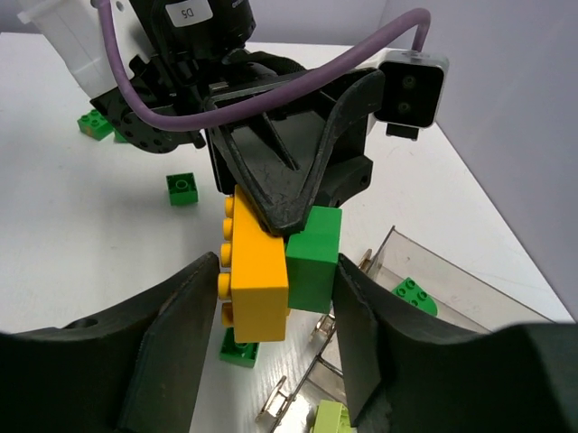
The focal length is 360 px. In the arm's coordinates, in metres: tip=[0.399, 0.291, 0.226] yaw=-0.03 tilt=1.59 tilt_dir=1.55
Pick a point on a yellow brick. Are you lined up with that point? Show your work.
Yellow brick: pixel (257, 262)
Going straight down, the gripper lands at: (274, 261)
Gap right in the image ~ -0.009 m
Gap up in the image ~ -0.013 m
Image right, in the arm's axes = (cos(yaw), sin(yaw)) = (cos(-0.03), sin(-0.03)) = (1.000, -0.030)
Image up, in the arm's axes = (-sin(yaw), cos(yaw)) = (0.030, 1.000)
Move = gap right * image right + gap up * image up = -0.009 * (1.000, -0.030) + (-0.013) * (0.030, 1.000) = (-0.009, -0.013) m
New position = tip + move = (0.399, 0.291) + (-0.009, -0.013) = (0.390, 0.278) m
Length of the move = sqrt((-0.009)**2 + (-0.013)**2) = 0.016 m
Lined up (within 0.02 m)? 0.016 < 0.02, so yes
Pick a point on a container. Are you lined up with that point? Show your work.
Container: pixel (470, 280)
Going straight down, the gripper lands at: (274, 261)
Gap right in the image ~ 0.211 m
Gap up in the image ~ 0.095 m (measured in the arm's xy plane; from this camera angle, the point appears below the landing spot)
Image right, in the arm's axes = (cos(yaw), sin(yaw)) = (cos(-0.03), sin(-0.03)) = (1.000, -0.030)
Image up, in the arm's axes = (-sin(yaw), cos(yaw)) = (0.030, 1.000)
Move = gap right * image right + gap up * image up = 0.211 * (1.000, -0.030) + 0.095 * (0.030, 1.000) = (0.214, 0.089) m
New position = tip + move = (0.399, 0.291) + (0.214, 0.089) = (0.613, 0.380) m
Length of the move = sqrt(0.214**2 + 0.089**2) = 0.232 m
Lined up (within 0.02 m)? 0.232 >= 0.02, so no
